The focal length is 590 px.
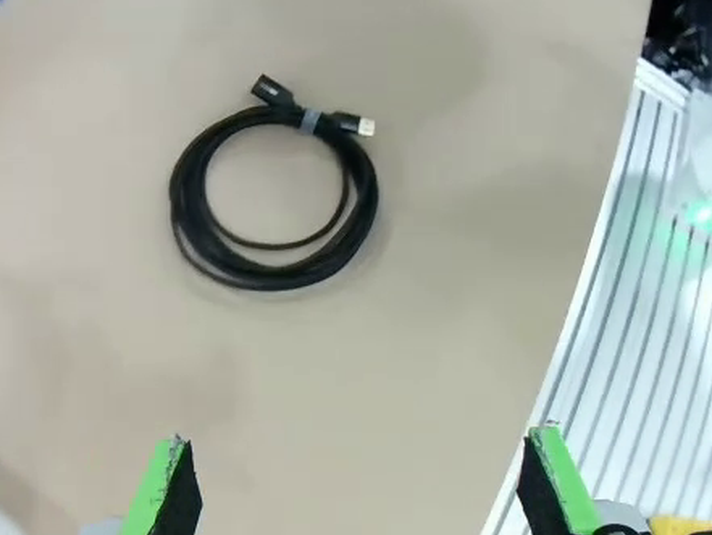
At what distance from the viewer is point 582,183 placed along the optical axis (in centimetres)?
49.2

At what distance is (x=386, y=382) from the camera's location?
1.339 ft

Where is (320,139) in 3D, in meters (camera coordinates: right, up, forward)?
(-0.028, 0.102, 0.460)

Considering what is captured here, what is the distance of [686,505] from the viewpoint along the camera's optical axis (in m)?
0.565

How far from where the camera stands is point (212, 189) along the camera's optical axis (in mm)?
432

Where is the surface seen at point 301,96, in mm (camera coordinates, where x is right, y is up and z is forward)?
(-45, 142, 472)

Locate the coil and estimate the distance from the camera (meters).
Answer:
(273, 193), 0.440 meters

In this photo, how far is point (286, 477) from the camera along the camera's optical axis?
37.6cm

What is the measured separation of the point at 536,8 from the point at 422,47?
154 millimetres

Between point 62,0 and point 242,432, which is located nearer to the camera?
point 242,432

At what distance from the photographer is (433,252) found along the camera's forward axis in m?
0.446

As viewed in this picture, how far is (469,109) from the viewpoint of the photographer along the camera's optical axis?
1.626 feet

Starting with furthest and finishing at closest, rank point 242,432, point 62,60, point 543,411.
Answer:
point 543,411, point 62,60, point 242,432

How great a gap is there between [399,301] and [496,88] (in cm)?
22.7

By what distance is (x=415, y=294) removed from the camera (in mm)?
433

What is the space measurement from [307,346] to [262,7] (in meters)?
0.312

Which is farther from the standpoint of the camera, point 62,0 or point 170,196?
point 62,0

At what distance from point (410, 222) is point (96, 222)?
0.240 m
